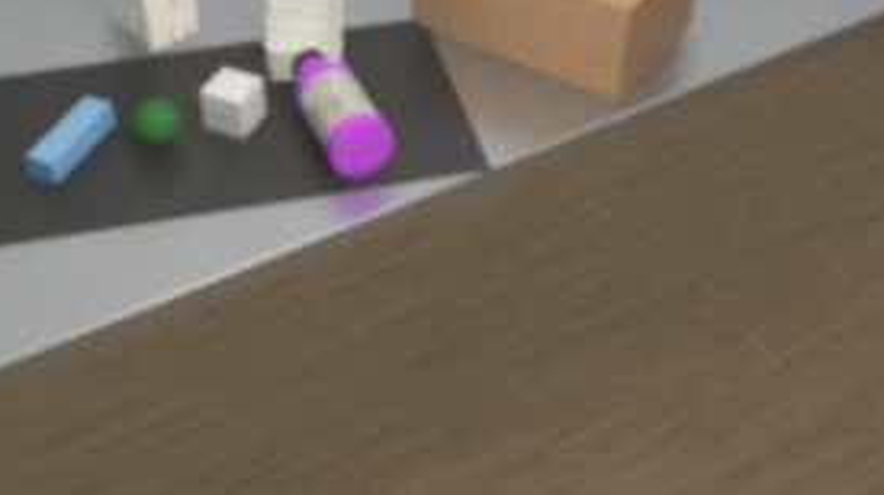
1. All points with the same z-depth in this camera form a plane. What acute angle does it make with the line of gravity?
44 deg.
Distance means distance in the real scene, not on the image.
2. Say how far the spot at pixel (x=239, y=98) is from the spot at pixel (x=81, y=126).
0.129 meters.
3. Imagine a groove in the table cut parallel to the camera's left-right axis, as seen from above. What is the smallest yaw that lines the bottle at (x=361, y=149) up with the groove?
65 deg.
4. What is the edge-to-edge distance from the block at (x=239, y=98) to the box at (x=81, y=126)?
0.076 meters.
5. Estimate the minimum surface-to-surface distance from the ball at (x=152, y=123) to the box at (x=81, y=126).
0.028 meters.
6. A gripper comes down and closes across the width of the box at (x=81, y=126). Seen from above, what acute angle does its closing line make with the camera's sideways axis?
20 deg.
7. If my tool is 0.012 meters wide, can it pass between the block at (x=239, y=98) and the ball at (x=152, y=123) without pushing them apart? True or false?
True.
